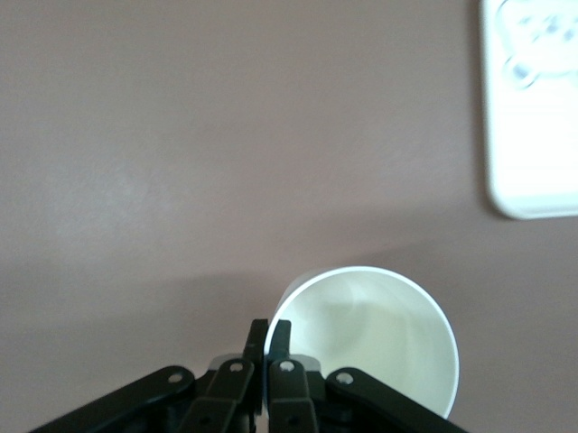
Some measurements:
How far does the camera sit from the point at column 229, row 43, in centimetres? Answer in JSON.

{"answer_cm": 29.7}

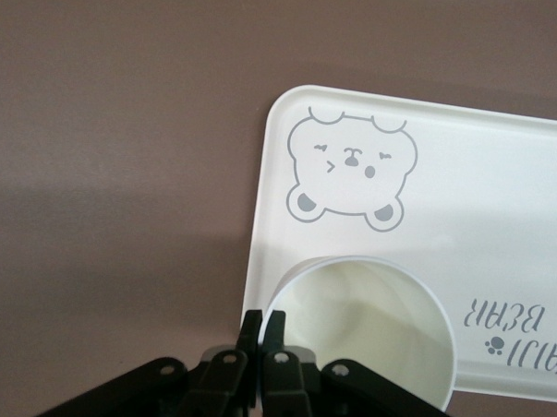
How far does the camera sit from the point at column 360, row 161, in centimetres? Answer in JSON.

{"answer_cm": 28.2}

